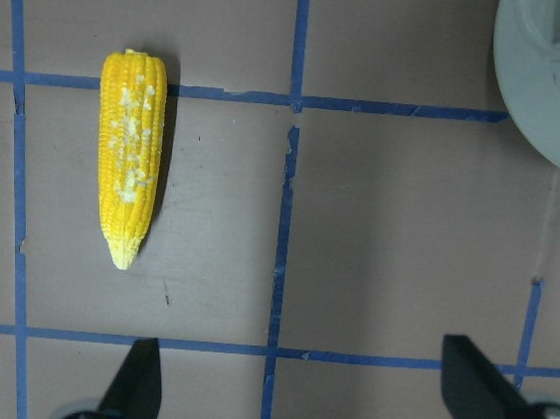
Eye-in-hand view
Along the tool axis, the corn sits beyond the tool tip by 206 millimetres.
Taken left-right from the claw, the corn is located 112 millimetres to the left.
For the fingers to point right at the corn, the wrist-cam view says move up.
